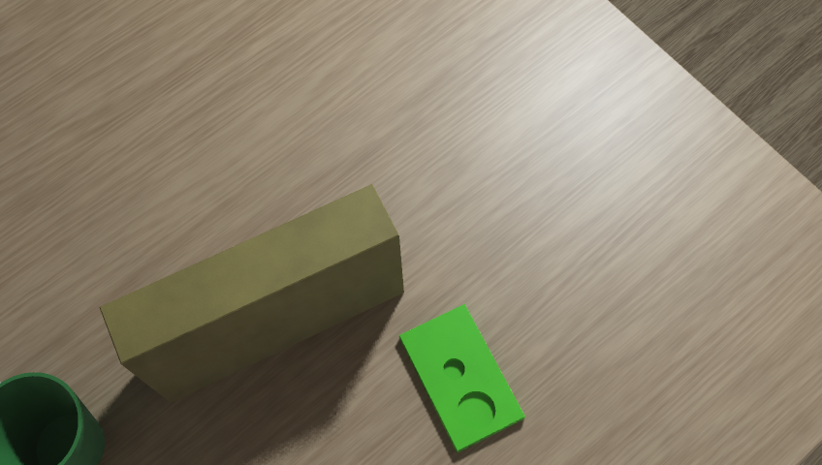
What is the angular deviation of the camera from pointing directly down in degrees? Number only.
22
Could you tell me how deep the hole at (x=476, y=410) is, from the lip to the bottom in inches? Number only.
0.2
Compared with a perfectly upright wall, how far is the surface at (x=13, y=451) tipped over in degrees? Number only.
8
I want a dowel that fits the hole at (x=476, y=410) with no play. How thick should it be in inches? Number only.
1.3
